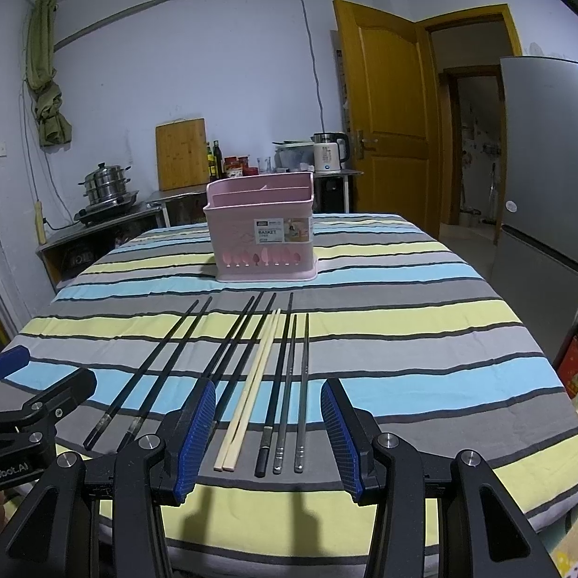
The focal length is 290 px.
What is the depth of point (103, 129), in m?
1.32
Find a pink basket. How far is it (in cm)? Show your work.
Pixel: (258, 216)
Endpoints: (208, 230), (312, 225)
Span in pixels = √((312 - 208)² + (230 - 225)²) = 104 px
Actual span ≈ 13.9 cm
Depth = focal length · actual span / span in pixels = 290 · 13.9 / 104 = 38.8 cm
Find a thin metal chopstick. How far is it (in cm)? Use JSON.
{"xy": [92, 438], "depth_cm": 19.6}
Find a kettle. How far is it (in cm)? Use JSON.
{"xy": [328, 159], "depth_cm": 137.4}
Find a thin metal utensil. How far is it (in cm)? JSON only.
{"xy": [292, 349], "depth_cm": 27.2}
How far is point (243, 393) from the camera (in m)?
0.23
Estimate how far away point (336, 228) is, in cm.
55.8
